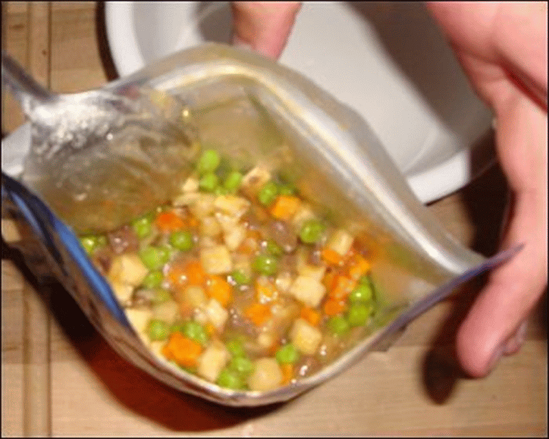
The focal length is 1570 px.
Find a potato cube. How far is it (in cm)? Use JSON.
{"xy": [213, 361], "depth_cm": 50.2}
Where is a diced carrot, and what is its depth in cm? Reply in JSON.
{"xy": [182, 350], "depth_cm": 49.9}
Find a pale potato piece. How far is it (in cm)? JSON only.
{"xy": [307, 290], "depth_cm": 51.8}
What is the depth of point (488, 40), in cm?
49.3
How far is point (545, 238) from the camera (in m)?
0.496
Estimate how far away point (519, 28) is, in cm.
48.1
